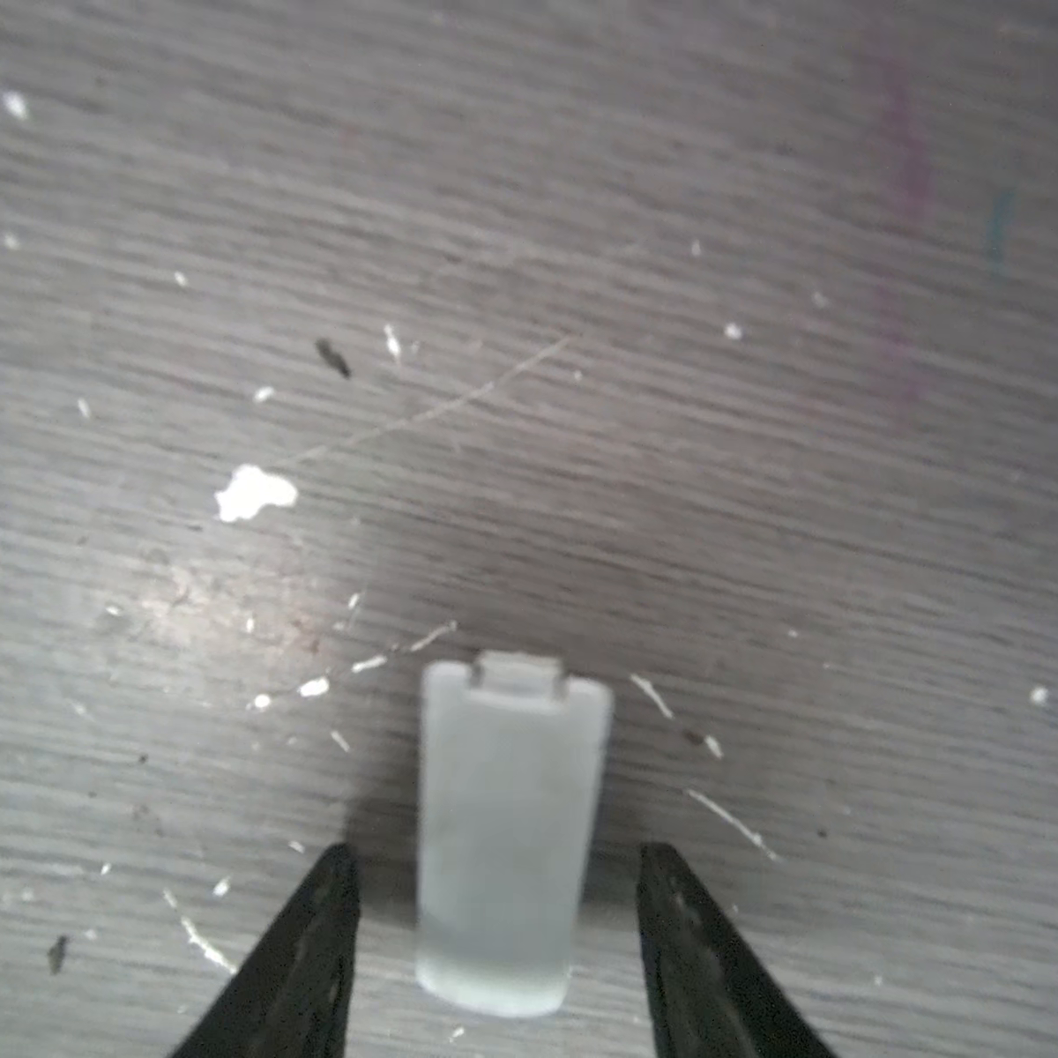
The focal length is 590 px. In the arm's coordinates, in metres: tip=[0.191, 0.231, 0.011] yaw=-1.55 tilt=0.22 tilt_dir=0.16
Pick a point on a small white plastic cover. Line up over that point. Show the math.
Small white plastic cover: pixel (502, 861)
Where the gripper would land: (495, 872)
Offset right in the picture: about 0.001 m
Offset up in the picture: about 0.002 m
Picture right, in the arm's axes = (cos(yaw), sin(yaw)) = (cos(-1.55), sin(-1.55)) = (0.021, -1.000)
Picture up, in the arm's axes = (-sin(yaw), cos(yaw)) = (1.000, 0.021)
Move = offset right * picture right + offset up * picture up = 0.001 * (0.021, -1.000) + 0.002 * (1.000, 0.021) = (0.002, -0.001) m
Goal = tip + move = (0.191, 0.231) + (0.002, -0.001) = (0.193, 0.230) m
Length of the move = sqrt(0.002^2 + (-0.001)^2) = 0.002 m
Lined up before moving (within 0.02 m)? 0.002 < 0.02, so yes
